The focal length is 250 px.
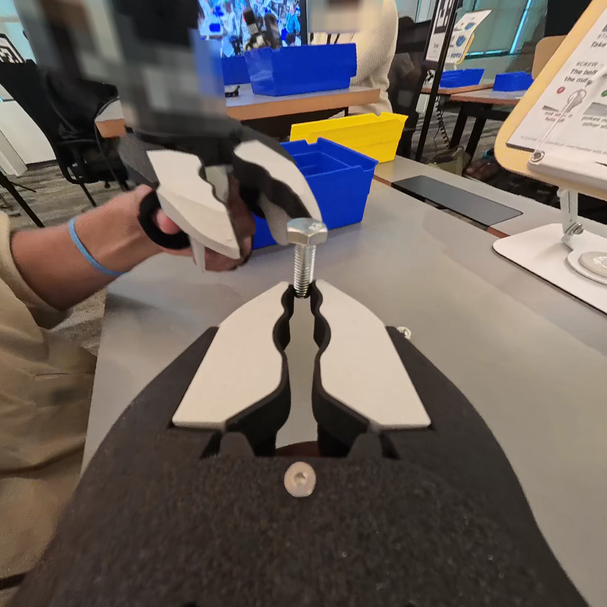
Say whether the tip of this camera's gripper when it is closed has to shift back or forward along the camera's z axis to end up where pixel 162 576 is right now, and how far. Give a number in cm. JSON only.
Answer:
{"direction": "back", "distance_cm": 10.5}

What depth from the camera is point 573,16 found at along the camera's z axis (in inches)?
57.71

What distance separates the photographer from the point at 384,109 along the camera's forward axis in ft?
3.738

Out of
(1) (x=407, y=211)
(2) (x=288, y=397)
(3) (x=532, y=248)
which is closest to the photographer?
(2) (x=288, y=397)

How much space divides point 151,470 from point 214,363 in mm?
31

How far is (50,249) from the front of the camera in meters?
0.250

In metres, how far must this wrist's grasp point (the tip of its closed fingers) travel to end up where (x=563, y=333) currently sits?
0.308

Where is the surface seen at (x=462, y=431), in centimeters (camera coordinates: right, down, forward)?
(3.8, 3.1, 6.2)

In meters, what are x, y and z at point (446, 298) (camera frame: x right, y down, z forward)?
(0.178, -0.007, 0.318)

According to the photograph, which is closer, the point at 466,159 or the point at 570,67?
the point at 570,67

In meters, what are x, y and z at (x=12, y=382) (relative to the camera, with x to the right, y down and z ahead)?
(-0.259, 0.070, 0.226)

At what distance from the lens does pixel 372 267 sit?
372mm

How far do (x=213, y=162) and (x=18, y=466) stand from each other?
28.9 cm

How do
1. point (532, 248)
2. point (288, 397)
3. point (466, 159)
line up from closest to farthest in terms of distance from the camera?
point (288, 397) → point (532, 248) → point (466, 159)

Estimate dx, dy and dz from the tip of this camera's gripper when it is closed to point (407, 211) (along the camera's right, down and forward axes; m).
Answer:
(0.204, -0.170, 0.354)

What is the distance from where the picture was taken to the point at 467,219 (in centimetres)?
47.2

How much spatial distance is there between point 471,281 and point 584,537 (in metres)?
0.254

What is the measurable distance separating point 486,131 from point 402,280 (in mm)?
4937

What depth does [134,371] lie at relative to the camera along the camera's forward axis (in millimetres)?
264

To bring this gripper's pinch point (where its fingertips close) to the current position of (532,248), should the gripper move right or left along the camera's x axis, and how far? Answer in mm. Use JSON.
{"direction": "right", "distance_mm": 341}

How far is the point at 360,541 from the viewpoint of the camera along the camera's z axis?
42 millimetres

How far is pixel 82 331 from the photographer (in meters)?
1.357

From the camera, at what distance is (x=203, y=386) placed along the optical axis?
72 millimetres

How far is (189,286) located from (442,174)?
649mm

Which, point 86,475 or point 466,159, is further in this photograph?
point 466,159

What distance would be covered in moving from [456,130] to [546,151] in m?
2.991
